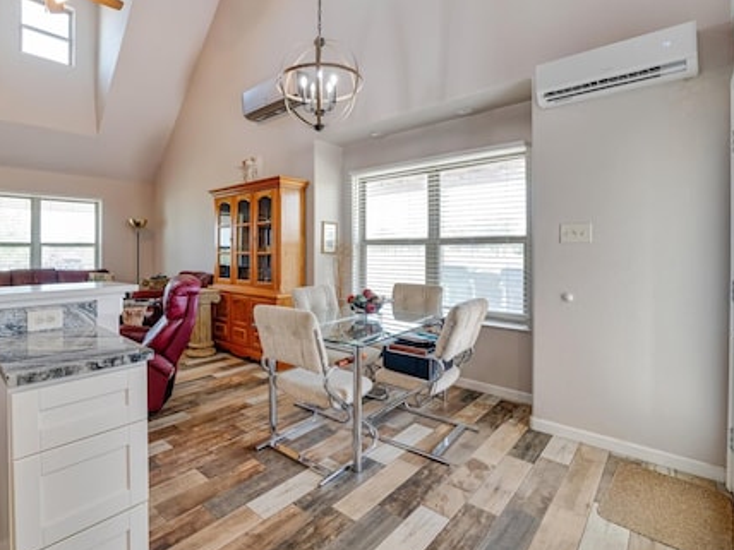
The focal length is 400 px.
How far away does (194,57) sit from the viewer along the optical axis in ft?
17.6

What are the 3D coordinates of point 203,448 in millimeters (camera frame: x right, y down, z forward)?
(-1080, 1114, 2516)

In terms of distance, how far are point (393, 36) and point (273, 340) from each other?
287 centimetres

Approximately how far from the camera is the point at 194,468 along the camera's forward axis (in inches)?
89.7

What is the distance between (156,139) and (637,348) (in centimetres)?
662

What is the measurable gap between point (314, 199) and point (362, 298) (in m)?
1.56

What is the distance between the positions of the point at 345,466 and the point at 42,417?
1.65m

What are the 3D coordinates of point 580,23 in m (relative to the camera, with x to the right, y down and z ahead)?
(1.36, -1.65, 2.74)

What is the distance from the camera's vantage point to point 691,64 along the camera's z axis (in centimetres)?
235

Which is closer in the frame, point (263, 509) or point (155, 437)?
point (263, 509)

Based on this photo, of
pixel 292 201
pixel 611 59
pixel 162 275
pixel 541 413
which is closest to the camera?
pixel 611 59

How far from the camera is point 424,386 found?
8.50 ft

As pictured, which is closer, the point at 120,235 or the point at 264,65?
the point at 264,65

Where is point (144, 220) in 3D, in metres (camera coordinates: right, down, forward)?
(-4.01, -0.99, 6.59)

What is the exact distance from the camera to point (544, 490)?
2324mm

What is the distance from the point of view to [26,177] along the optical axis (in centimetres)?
527

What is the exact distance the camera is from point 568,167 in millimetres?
2800

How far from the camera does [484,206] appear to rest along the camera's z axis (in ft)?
12.3

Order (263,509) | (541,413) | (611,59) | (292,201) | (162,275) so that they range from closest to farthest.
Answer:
(263,509)
(611,59)
(541,413)
(292,201)
(162,275)

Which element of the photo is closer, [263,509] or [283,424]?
[263,509]

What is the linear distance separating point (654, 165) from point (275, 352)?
2478 mm

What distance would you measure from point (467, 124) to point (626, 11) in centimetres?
129

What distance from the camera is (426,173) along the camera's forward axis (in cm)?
402
